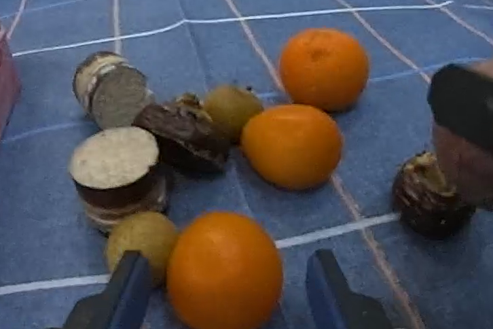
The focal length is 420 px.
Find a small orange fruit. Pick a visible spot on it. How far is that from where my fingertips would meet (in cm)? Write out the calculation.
Where the fingertips would meet: pixel (226, 264), depth ≈ 13.1 cm
Small orange fruit: pixel (324, 66), depth ≈ 19.0 cm
Ahead = object depth − fingertip depth = 19.0 − 13.1 = 5.9 cm
Right of the fingertips ≈ 4.6 cm
Down from the fingertips ≈ -7.7 cm
Distance = √(ahead² + right² + down²) = √(5.9² + 4.6² + (-7.7)²) = 10.7 cm
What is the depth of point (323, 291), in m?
0.094
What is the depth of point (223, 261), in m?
0.110
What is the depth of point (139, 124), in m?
0.161
